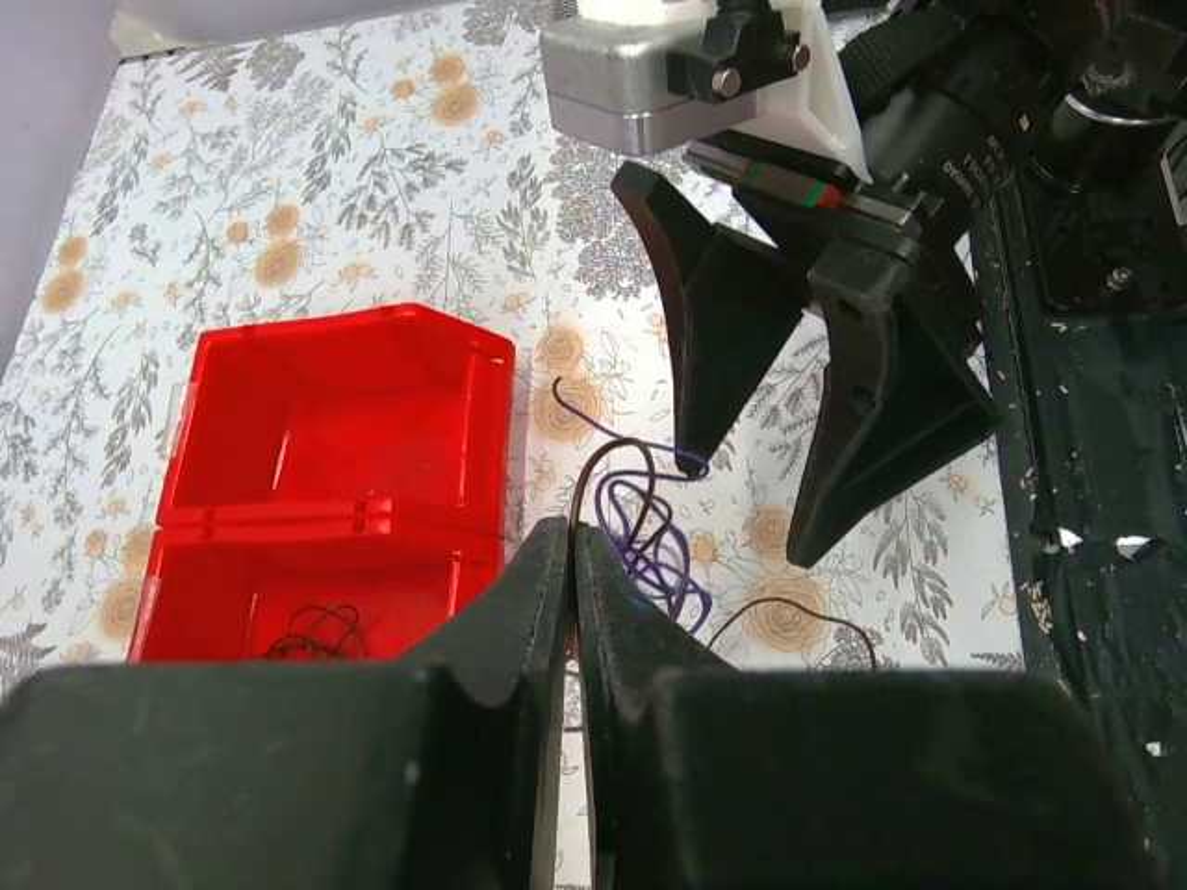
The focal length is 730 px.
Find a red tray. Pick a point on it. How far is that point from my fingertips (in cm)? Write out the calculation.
Where the fingertips would meet: pixel (572, 539), depth ~ 14.9 cm
Red tray: pixel (377, 408), depth ~ 47.1 cm
Ahead = object depth - fingertip depth = 47.1 - 14.9 = 32.2 cm
Right of the fingertips ~ -12.9 cm
Down from the fingertips ~ -4.6 cm
Distance = sqrt(ahead**2 + right**2 + down**2) = sqrt(32.2**2 + (-12.9)**2 + (-4.6)**2) = 35.0 cm
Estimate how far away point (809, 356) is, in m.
0.419
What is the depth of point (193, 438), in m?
0.406
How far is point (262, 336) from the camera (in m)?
0.417
